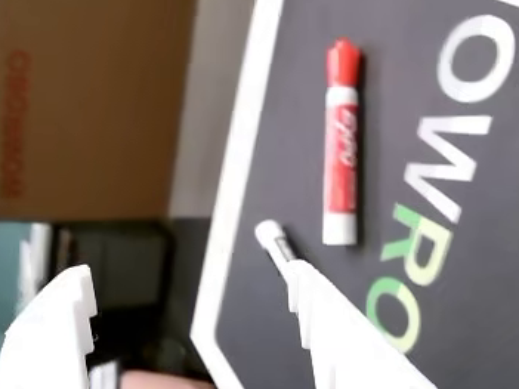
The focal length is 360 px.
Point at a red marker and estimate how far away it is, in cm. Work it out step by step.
Pixel: (339, 222)
Edge pixels: (339, 245), (344, 39)
Size in pixels = sqrt((344 - 339)**2 + (245 - 39)**2) = 206 px
Real size ~ 12.3 cm
Distance = focal length * real size / size in pixels = 360 * 12.3 / 206 = 21.5 cm
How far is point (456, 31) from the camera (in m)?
0.17
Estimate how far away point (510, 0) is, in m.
0.15
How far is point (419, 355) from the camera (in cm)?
18.8
